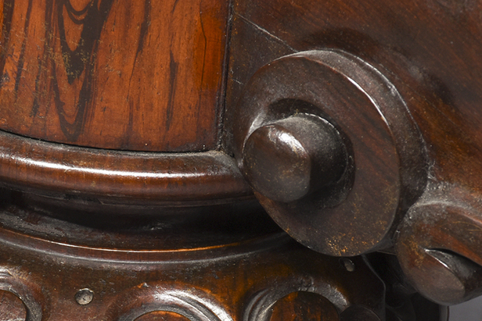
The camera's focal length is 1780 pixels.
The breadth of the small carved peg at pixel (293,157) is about 2.7 centimeters.
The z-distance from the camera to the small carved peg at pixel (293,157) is 59.6 centimeters.
